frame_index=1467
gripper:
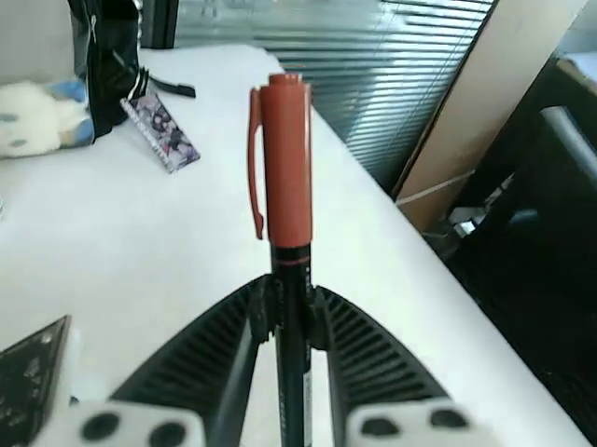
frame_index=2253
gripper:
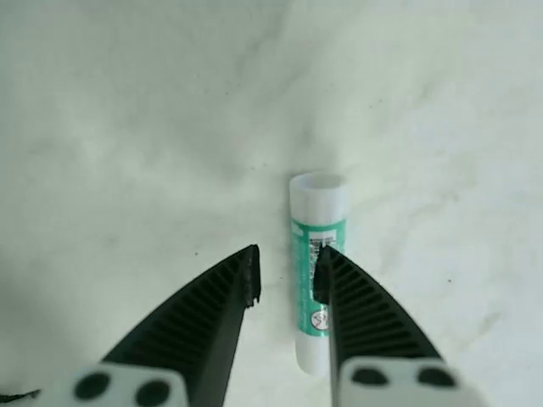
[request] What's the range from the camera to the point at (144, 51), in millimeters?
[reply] 132 millimetres
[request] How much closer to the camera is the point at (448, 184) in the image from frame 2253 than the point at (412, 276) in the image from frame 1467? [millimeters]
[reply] 393 millimetres
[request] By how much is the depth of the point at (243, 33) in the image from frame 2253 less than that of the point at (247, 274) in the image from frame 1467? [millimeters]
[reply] 335 millimetres
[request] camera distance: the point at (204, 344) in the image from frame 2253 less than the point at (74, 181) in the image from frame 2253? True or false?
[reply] True
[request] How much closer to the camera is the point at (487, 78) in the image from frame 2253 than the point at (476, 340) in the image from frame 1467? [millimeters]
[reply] 377 millimetres
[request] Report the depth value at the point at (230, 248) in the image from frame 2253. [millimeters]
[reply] 166 millimetres
